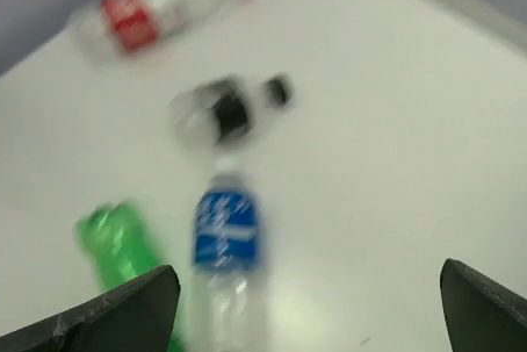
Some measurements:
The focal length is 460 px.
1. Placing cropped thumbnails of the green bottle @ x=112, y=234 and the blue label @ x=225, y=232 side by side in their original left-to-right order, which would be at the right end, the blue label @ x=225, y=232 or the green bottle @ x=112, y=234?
The blue label.
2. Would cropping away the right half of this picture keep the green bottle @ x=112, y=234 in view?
Yes.
